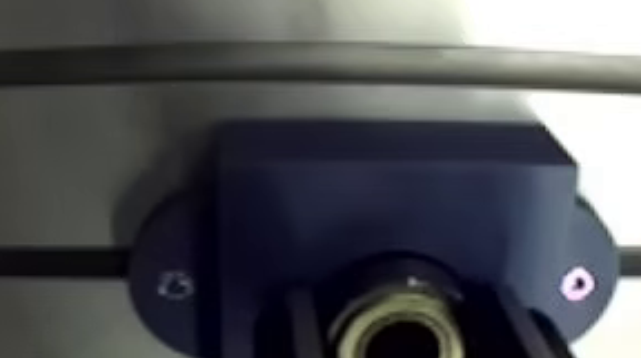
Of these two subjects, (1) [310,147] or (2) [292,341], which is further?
(1) [310,147]

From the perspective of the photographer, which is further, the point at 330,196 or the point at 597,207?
the point at 597,207

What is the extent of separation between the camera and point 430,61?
0.194 m

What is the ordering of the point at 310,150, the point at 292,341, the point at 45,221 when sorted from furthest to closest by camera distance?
the point at 45,221 → the point at 310,150 → the point at 292,341

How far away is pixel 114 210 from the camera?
0.647ft

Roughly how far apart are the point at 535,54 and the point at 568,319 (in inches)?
2.56

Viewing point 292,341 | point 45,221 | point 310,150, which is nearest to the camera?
point 292,341

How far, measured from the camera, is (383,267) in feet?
0.572

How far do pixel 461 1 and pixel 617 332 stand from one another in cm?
10.2

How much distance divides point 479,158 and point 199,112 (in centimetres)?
6.2

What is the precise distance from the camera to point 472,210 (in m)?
0.176

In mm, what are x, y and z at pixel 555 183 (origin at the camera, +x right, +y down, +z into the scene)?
(49, 1, 174)

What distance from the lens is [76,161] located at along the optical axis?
0.192m

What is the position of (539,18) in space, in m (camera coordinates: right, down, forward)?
(0.049, -0.036, 0.185)

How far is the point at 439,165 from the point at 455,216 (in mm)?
12

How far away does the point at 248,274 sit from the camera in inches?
6.95

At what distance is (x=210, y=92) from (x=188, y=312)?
0.052m

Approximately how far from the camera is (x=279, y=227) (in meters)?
0.174

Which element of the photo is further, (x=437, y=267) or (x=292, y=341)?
(x=437, y=267)

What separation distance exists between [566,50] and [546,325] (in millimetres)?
63

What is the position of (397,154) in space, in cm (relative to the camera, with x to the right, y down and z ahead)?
(1.6, -0.5, 17.5)

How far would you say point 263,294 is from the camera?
0.179 m

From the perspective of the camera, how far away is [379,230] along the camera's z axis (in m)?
0.175
